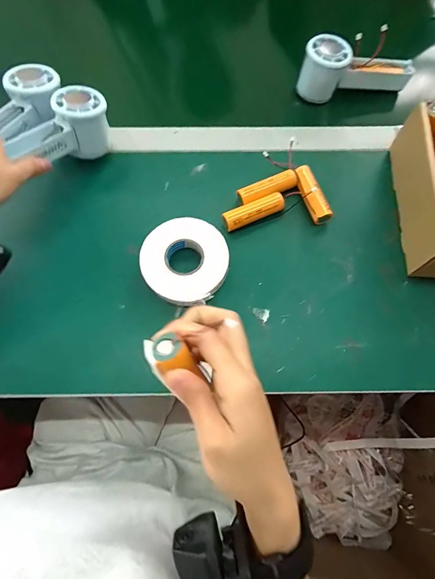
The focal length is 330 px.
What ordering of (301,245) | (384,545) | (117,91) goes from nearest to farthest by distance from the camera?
(301,245) → (384,545) → (117,91)

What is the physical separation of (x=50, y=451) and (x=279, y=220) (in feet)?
1.374

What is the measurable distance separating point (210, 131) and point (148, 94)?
71.0 cm

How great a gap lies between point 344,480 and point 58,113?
89.4cm

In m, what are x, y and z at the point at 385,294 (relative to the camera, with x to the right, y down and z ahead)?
(0.186, 0.005, 0.355)

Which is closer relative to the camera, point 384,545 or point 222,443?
point 222,443

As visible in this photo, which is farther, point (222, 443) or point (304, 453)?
point (304, 453)

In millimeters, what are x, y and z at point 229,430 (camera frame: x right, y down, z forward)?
(7, 82, 192)

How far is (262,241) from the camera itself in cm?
37.9

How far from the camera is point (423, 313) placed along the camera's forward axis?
347 mm

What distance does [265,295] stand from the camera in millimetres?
357

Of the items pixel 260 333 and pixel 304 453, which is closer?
pixel 260 333

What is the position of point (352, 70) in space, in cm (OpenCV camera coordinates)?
(17.8, -29.0, 41.9)

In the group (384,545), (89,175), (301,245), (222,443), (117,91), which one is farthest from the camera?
(117,91)

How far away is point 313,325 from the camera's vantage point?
34.5 cm

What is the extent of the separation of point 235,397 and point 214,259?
18.2cm

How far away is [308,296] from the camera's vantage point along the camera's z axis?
0.355 meters

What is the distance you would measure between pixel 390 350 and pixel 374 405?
535 millimetres

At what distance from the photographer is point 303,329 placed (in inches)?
13.59

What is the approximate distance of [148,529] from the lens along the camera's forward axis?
0.261m

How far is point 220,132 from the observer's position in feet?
1.440

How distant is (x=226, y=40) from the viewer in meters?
0.902

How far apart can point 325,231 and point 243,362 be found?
233 mm
